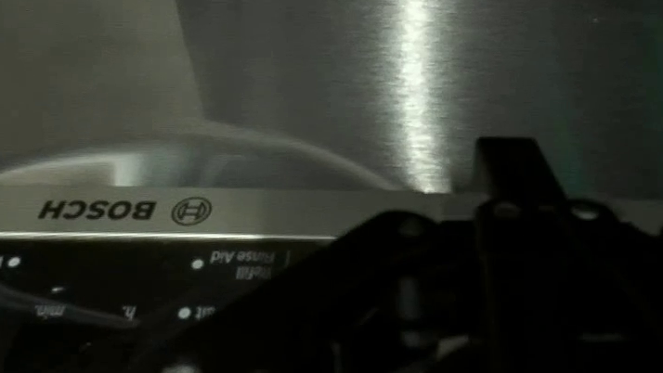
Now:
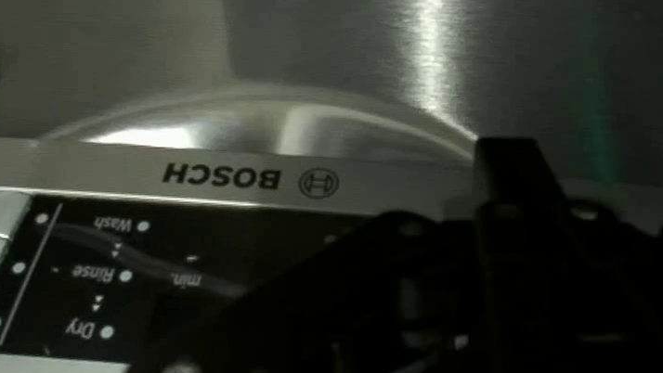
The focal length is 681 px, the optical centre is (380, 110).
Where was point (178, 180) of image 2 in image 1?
[54, 216]
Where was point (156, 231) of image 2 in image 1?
[26, 266]
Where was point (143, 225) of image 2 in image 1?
[14, 260]
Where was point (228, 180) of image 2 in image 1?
[103, 213]
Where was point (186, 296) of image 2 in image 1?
[50, 326]
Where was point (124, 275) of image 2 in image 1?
out of view
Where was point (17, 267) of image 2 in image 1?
out of view
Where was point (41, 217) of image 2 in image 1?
out of view
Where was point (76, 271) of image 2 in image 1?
out of view
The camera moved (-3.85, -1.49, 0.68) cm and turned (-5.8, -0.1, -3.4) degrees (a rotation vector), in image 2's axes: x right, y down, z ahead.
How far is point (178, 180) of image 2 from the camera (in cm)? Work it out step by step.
Same point in image 1: (54, 216)
Lens distortion: small
With the camera's turn undone = (54, 216) rotated by (5.8, 0.1, 3.4) degrees = (55, 127)
Disparity in x = 55 - 178 = -123 px
Pixels from centre = 55 - 380 = -325 px
Depth = (focal length · move right - pixels from centre · move ahead) / disparity = (681 · (-3.85) - (-325) · 0.68) / (-123) = (-2621.85 - (-221)) / (-123) = -2400.85 / (-123) = 19.5 cm
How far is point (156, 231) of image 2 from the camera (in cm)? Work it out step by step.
Same point in image 1: (26, 266)
Lens distortion: small
With the camera's turn undone = (26, 266) rotated by (5.8, 0.1, 3.4) degrees = (27, 174)
Disparity in x = 27 - 156 = -129 px
Pixels from centre = 27 - 380 = -353 px
Depth = (focal length · move right - pixels from centre · move ahead) / disparity = (681 · (-3.85) - (-353) · 0.68) / (-129) = (-2621.85 - (-240.04)) / (-129) = -2381.81 / (-129) = 18.5 cm
